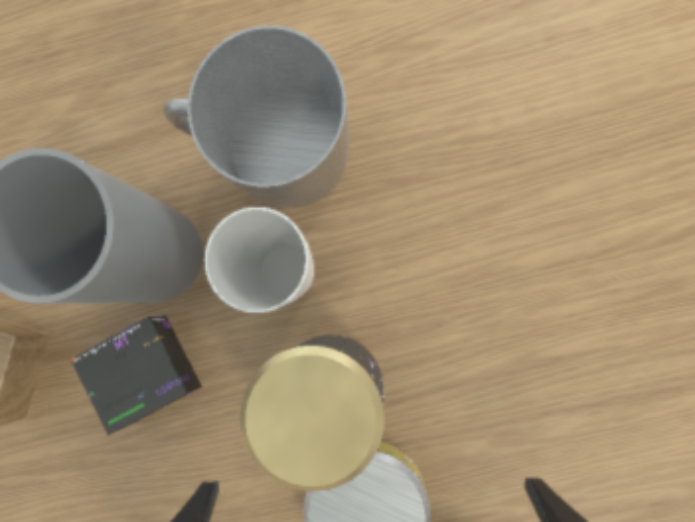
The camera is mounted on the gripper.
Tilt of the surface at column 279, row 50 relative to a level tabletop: 89°
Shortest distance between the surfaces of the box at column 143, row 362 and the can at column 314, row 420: 0.061 m
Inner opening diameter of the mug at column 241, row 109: 0.090 m
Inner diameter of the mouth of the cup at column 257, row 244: 0.056 m
